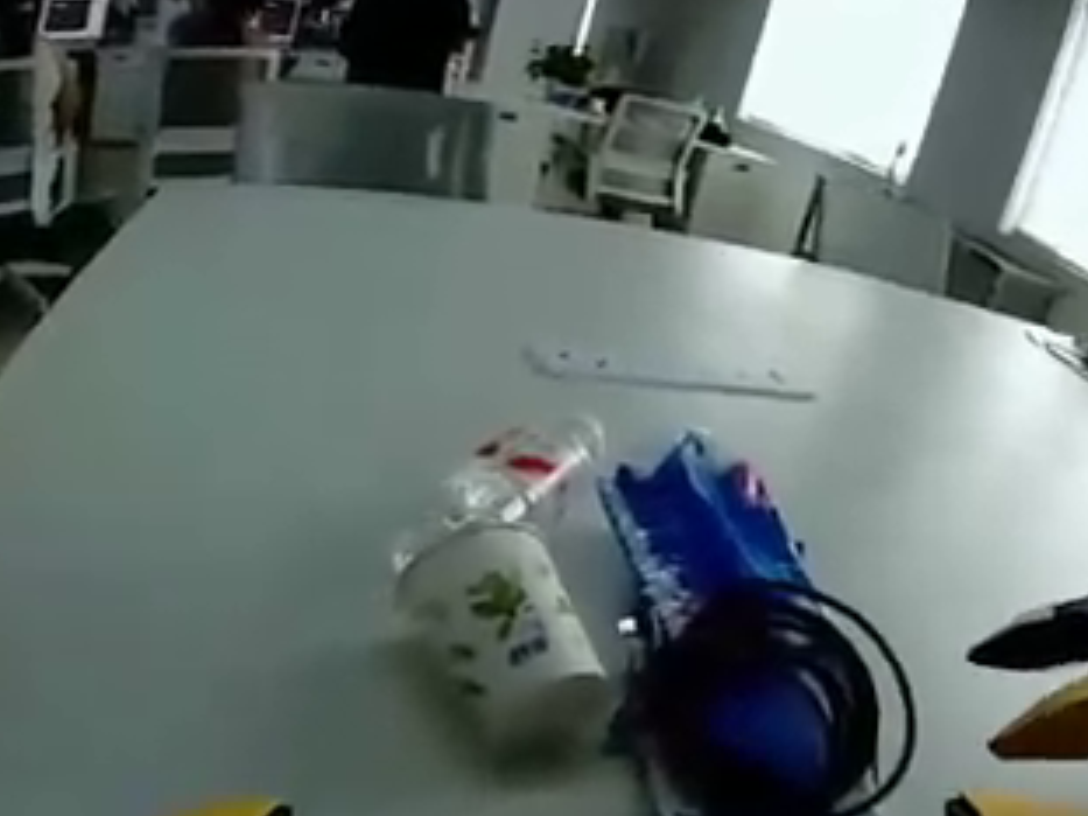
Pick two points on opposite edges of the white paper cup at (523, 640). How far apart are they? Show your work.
Actual size ≈ 5.6 cm
Endpoints: (450, 677), (576, 614)
Size in the image = √((576 − 450)² + (677 − 614)²) = 141 px
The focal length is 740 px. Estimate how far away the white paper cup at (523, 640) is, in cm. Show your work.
Depth = focal length × actual size / size in the image = 740 × 5.6 / 141 = 29.4 cm
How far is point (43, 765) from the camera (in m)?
0.209
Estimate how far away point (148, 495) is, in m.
0.355
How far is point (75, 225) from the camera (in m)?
2.011
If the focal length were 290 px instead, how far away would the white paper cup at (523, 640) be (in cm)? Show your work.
Depth = focal length × actual size / size in the image = 290 × 5.6 / 141 = 11.5 cm
